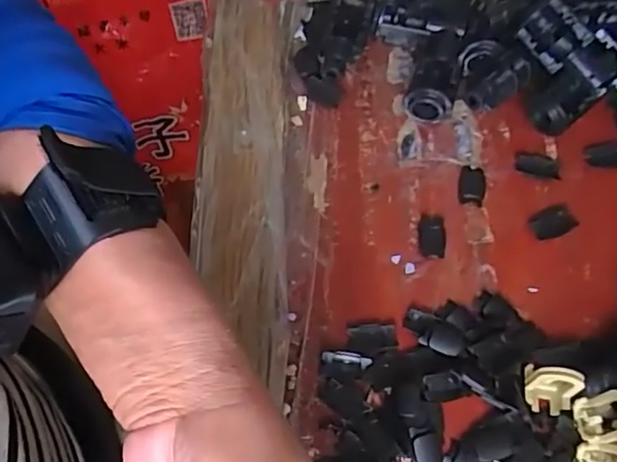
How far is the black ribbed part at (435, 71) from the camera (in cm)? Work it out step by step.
Edge pixels: (443, 31), (425, 122)
Physical span ≈ 5.4 cm
Apparent span = √((443 − 425)² + (122 − 31)²) = 93 px
Focal length ≈ 570 px
Depth = focal length × physical span ÷ apparent span = 570 × 5.4 ÷ 93 = 33.1 cm
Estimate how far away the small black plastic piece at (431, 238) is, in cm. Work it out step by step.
Edge pixels: (431, 214), (431, 258)
Physical span ≈ 2.3 cm
Apparent span = 258 − 214 = 44 px
Depth = focal length × physical span ÷ apparent span = 570 × 2.3 ÷ 44 = 29.8 cm
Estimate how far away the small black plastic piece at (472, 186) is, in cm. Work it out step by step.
Edge pixels: (471, 166), (471, 204)
Physical span ≈ 2.1 cm
Apparent span = 204 − 166 = 38 px
Depth = focal length × physical span ÷ apparent span = 570 × 2.1 ÷ 38 = 31.5 cm
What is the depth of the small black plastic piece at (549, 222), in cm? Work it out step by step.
Edge pixels: (531, 233), (572, 213)
Physical span ≈ 2.5 cm
Apparent span = √((572 − 531)² + (233 − 213)²) = 46 px
Depth = focal length × physical span ÷ apparent span = 570 × 2.5 ÷ 46 = 31.0 cm
